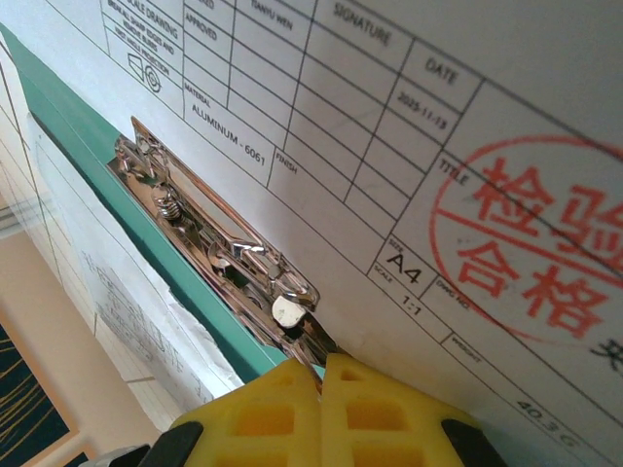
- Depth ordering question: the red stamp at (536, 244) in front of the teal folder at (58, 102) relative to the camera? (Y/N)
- Y.
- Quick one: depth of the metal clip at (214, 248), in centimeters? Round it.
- 11 centimeters.
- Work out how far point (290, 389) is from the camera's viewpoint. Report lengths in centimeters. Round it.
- 7 centimeters.
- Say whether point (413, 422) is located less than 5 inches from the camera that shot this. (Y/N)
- Y.
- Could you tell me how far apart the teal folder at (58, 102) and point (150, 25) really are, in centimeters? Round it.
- 11 centimeters.
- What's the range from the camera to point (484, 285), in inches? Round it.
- 2 inches.
